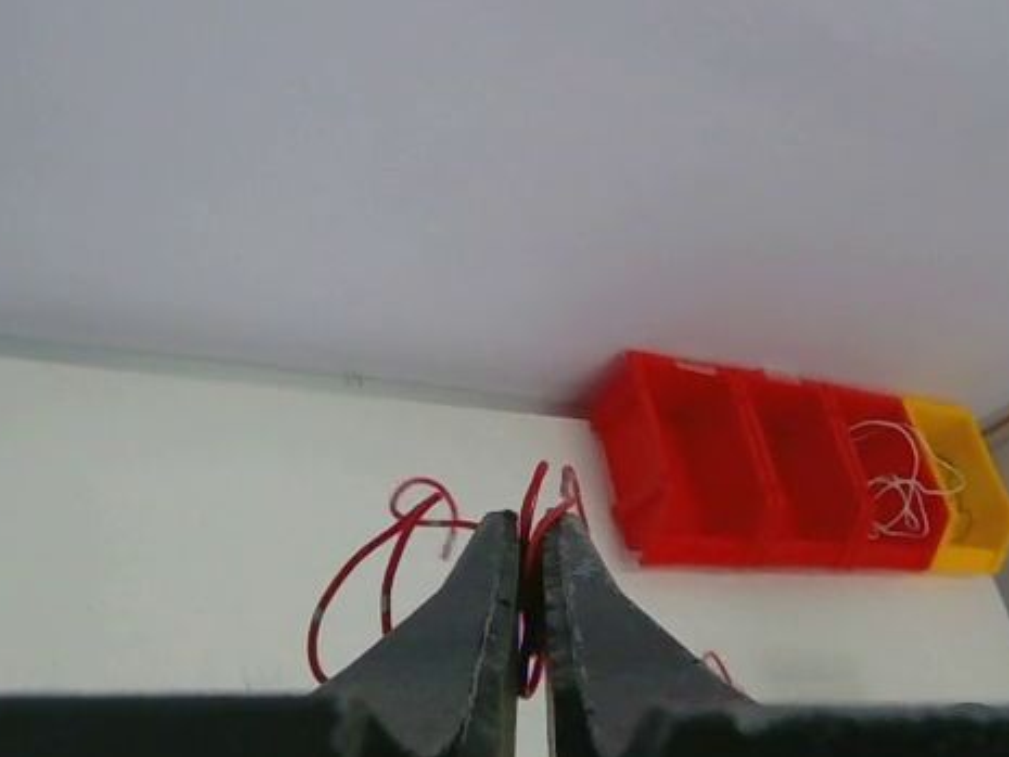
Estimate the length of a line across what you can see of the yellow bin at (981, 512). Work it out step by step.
True span ~ 18.9 cm
Edge pixels: (954, 407), (979, 572)
Apparent span = sqrt((979 - 954)**2 + (572 - 407)**2) = 167 px
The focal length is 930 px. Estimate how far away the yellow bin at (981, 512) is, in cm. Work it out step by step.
Distance from the camera = focal length * true span / apparent span = 930 * 18.9 / 167 = 105.3 cm
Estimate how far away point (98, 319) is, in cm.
65.5
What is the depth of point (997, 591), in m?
1.076
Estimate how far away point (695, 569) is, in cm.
85.0
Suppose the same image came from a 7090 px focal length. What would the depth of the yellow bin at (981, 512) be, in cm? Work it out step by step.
Distance from the camera = focal length * true span / apparent span = 7090 * 18.9 / 167 = 802.4 cm
